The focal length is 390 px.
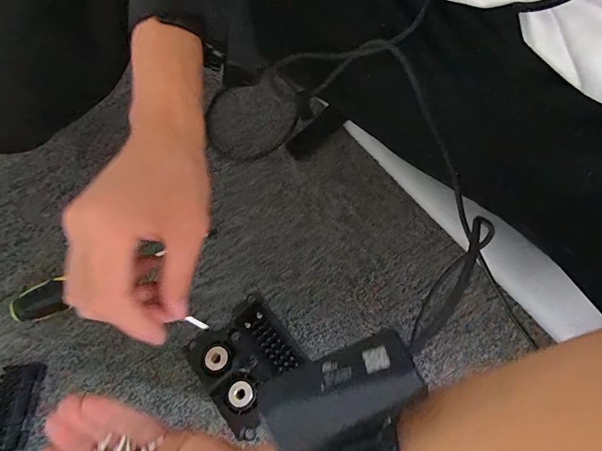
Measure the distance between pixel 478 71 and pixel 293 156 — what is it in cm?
23.8

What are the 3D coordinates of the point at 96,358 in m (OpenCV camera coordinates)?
(-0.199, 0.129, 0.406)

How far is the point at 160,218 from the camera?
234 mm

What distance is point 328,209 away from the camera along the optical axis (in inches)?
17.31

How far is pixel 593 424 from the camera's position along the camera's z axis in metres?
0.15

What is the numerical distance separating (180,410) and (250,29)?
344 millimetres

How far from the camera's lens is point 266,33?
318mm

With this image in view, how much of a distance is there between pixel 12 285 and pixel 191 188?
31.8cm

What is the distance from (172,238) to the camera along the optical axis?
0.24 meters

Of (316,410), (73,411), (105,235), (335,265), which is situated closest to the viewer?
(316,410)

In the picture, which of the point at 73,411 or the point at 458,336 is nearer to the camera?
the point at 73,411

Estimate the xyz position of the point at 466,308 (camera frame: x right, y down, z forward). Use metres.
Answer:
(0.165, 0.082, 0.385)

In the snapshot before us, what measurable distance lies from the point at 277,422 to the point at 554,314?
31.7 centimetres

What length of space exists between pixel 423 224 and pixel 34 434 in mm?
421

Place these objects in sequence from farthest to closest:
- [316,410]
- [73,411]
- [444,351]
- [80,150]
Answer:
[80,150], [444,351], [73,411], [316,410]

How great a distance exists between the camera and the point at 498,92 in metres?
0.27

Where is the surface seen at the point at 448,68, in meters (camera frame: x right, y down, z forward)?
(0.117, -0.124, 0.297)

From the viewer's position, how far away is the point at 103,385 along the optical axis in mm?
394

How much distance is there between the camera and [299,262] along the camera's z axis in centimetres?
42.1

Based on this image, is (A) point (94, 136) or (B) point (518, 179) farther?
(A) point (94, 136)

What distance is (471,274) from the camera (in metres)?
0.39

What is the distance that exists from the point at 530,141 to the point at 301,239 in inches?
9.57

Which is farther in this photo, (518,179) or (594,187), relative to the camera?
(518,179)
